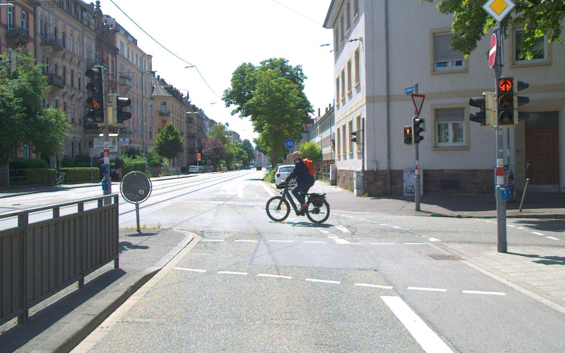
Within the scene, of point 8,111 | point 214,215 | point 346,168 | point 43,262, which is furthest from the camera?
point 8,111

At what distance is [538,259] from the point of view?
898 centimetres

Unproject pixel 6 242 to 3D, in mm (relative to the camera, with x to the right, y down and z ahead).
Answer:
(-2259, 515, 4404)

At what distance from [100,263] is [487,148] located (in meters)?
18.3

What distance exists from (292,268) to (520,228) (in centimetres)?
709

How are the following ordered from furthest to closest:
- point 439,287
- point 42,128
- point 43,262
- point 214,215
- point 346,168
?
1. point 42,128
2. point 346,168
3. point 214,215
4. point 439,287
5. point 43,262

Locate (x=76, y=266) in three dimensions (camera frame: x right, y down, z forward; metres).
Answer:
(-2.28, 0.95, 5.96)

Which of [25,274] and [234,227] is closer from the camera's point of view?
[25,274]

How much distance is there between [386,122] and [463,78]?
3.54 m

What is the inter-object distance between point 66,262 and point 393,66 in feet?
63.3

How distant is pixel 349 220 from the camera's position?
15174 mm

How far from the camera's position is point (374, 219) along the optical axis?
15.6 meters

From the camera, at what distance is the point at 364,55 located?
23.5 m

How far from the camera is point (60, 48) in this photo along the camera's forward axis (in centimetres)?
5245

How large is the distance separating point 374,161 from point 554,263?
14708 mm

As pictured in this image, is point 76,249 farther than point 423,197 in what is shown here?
No

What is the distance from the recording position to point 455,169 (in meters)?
22.1

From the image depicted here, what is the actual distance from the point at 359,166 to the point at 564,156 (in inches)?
340

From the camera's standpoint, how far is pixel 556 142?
21230mm

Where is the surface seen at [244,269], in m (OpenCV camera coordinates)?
(-0.58, 1.34, 8.16)

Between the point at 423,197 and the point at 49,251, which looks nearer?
the point at 49,251

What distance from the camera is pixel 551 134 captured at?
69.8 feet

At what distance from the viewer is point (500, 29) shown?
9.76 meters
